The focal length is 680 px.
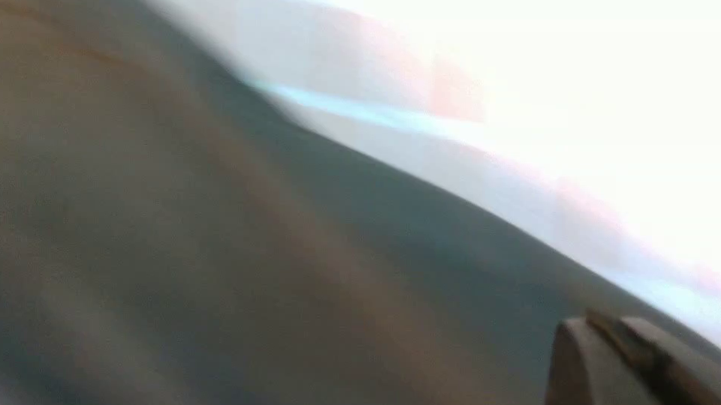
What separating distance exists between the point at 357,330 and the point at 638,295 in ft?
0.317

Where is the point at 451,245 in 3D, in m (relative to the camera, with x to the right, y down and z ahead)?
(0.032, 0.015, 0.242)

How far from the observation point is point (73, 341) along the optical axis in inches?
10.35

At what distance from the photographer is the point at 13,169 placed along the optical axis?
27.2cm

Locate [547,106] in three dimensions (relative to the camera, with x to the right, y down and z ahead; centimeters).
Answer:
(6.6, -3.4, 24.1)

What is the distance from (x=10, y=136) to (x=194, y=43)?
8.5cm

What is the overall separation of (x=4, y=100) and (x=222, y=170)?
3.87 inches

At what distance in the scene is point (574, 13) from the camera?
9.46 inches

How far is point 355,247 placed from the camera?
0.246 metres

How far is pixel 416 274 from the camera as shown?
0.794 feet

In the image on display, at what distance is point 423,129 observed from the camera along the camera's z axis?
248mm

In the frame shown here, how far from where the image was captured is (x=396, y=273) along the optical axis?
24.3 centimetres

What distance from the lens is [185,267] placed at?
25.8 centimetres

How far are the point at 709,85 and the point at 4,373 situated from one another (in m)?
0.280

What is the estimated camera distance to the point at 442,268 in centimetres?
24.1

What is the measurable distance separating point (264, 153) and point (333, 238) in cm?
4.2

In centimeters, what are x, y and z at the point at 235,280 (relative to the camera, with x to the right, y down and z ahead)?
(-4.7, 2.9, 25.4)

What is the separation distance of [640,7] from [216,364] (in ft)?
0.650
